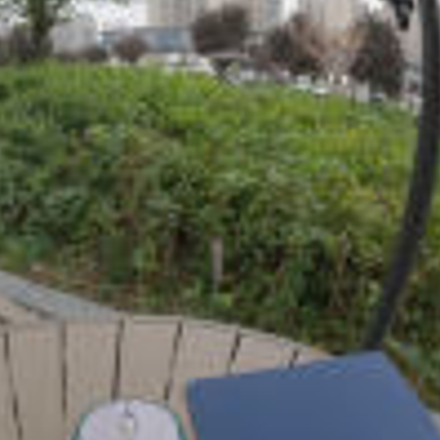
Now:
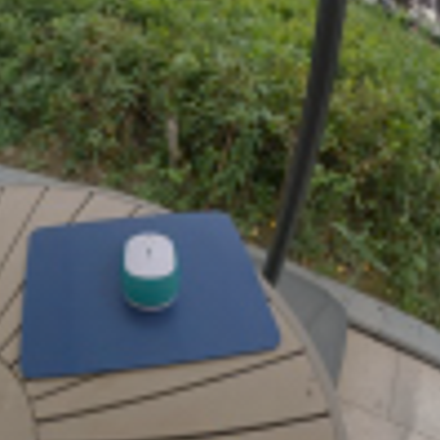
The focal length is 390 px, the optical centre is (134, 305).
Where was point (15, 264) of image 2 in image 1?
[176, 427]
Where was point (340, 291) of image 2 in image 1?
hidden
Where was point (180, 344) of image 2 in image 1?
out of view
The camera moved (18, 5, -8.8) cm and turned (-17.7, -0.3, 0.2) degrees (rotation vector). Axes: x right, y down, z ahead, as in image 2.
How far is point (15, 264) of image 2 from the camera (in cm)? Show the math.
Match in image 1: (176, 427)
Lens distortion: too large to triangulate
Depth ≈ 44.3 cm
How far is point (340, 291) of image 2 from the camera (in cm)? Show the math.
Match in image 1: hidden, so can't triangulate
Depth ≈ 134.2 cm
